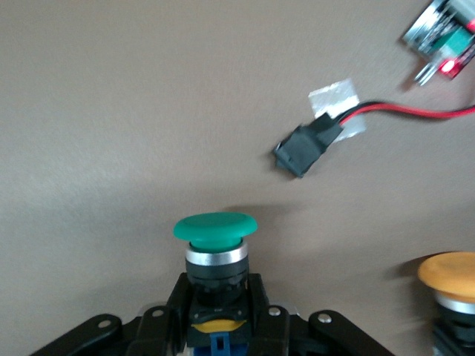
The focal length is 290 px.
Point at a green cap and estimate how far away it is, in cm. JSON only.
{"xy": [211, 231], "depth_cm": 12.7}
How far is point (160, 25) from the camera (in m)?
0.16
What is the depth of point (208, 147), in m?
0.16
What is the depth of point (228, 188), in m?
0.16
